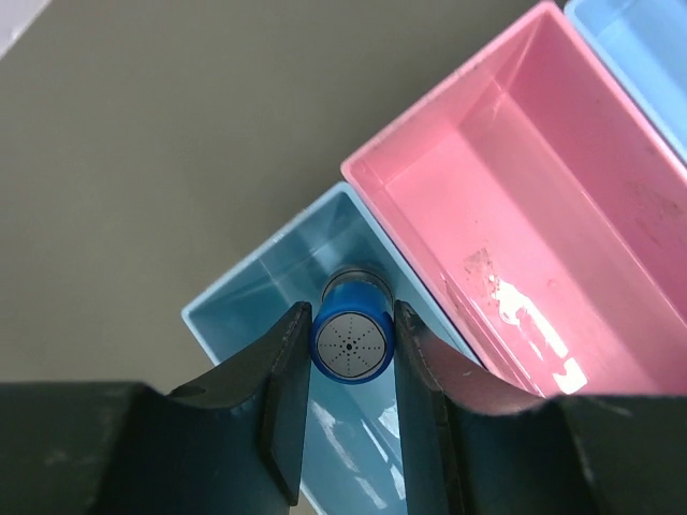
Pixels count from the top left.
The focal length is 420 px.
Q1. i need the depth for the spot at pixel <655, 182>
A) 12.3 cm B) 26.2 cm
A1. A

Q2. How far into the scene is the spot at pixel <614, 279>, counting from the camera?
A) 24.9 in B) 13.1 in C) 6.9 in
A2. C

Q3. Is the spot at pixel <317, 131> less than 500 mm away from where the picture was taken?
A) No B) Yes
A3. B

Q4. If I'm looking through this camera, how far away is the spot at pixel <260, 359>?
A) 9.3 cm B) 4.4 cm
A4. A

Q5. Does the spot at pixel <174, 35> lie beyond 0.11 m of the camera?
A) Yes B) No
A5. A

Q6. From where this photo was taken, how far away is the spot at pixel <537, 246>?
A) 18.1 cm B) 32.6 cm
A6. A

